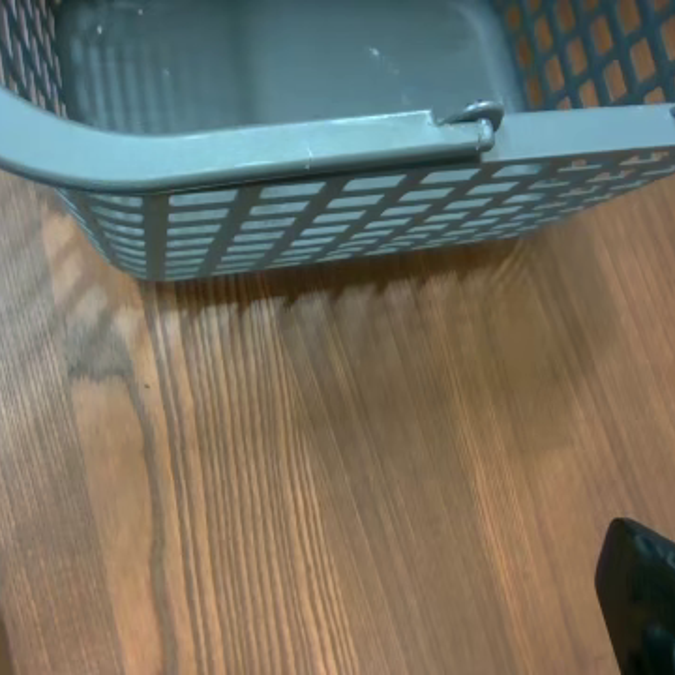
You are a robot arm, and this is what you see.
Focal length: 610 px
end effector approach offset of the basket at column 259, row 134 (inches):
4
